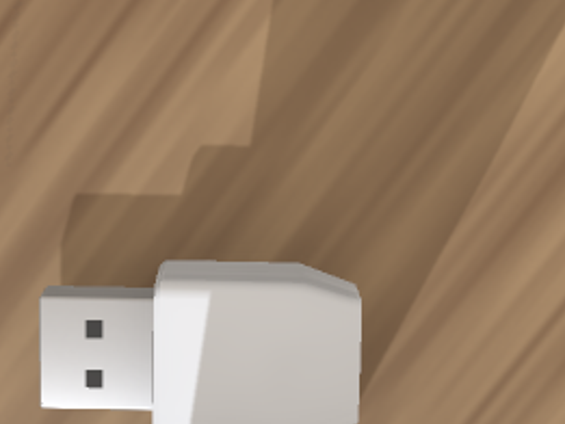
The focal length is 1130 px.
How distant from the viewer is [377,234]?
0.404ft

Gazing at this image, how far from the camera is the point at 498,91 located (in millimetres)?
120

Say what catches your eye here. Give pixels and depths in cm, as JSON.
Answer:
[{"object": "plug", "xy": [211, 351], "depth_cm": 11.4}]

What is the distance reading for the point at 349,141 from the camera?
0.396 ft

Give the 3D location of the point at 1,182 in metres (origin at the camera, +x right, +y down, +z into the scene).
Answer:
(-0.030, -0.003, 0.120)

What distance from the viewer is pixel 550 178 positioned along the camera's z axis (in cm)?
12.2

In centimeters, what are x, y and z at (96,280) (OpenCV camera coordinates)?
(-2.0, 0.7, 12.3)

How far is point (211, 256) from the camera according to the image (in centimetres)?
12.3

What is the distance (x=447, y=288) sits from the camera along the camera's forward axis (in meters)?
0.125

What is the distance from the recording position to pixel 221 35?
118mm

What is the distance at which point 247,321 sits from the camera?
114mm
